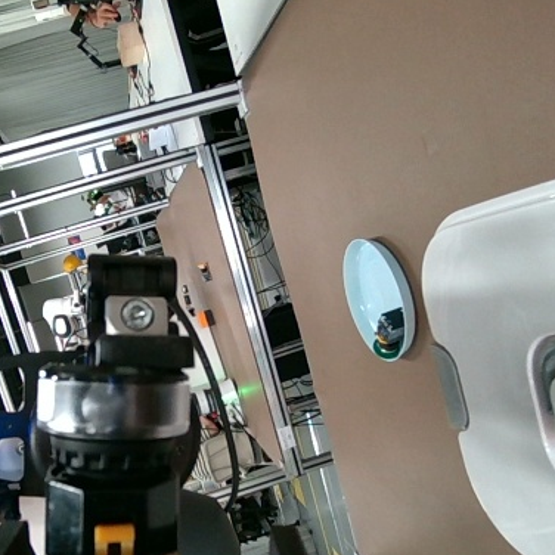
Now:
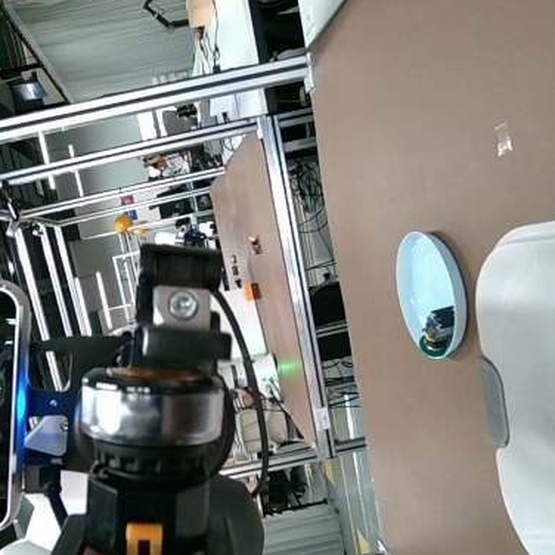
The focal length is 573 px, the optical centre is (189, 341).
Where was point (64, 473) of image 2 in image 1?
[22, 498]
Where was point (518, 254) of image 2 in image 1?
[456, 237]
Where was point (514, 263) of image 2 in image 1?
[454, 246]
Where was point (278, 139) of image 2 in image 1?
[218, 167]
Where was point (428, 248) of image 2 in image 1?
[372, 254]
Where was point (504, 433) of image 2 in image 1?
[463, 416]
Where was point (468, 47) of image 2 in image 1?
[388, 59]
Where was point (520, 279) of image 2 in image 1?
[461, 261]
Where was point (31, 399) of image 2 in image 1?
out of view
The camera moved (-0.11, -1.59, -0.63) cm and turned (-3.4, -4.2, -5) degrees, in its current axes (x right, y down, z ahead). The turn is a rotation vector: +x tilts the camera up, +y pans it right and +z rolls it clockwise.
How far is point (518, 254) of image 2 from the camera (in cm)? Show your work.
In image 1: (456, 237)
Lens distortion: small
Corrected for the turn = (456, 237) rotated by (3.4, 4.2, 5) degrees = (523, 224)
Shift in y = 224 - 254 = -30 px
Pixels from centre = 224 - 341 = -117 px
Depth = (focal length * move down - pixels from centre * move ahead) / shift = (573 * (-1.59) - (-117) * (-0.63)) / (-30) = (-911.07 - 73.71) / (-30) = -984.78 / (-30) = 32.8 cm
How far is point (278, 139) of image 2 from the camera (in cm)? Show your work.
In image 1: (218, 167)
Lens distortion: small
Corrected for the turn = (218, 167) rotated by (3.4, 4.2, 5) degrees = (278, 133)
Shift in y = 133 - 139 = -6 px, too small to triangulate
Estimated depth: about 181.5 cm
